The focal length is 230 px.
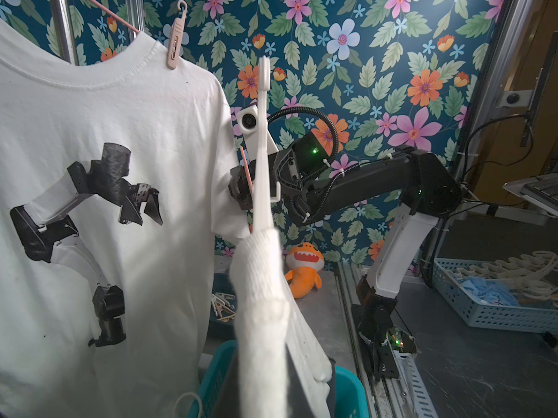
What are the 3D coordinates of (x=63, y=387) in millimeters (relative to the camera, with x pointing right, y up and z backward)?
(-309, -240, -314)

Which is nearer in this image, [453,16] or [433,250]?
[453,16]

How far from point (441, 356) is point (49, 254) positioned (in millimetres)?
824

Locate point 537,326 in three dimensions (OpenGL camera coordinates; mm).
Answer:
(704, -302, -681)

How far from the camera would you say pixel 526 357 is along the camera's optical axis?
2.041ft

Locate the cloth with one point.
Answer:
[261, 326]

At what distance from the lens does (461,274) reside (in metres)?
0.825

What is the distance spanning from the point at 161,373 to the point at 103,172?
32.8 cm

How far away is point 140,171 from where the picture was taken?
13.42 inches

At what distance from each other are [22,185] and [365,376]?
68.4cm

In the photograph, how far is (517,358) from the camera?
61.4 cm

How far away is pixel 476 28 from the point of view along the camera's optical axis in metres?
0.670

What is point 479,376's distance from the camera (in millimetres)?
560

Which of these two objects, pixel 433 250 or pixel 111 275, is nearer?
pixel 111 275

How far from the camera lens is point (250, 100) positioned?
0.754m

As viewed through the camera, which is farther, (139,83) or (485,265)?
(485,265)

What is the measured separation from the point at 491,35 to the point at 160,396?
1114 mm

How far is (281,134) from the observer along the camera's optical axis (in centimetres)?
78.0
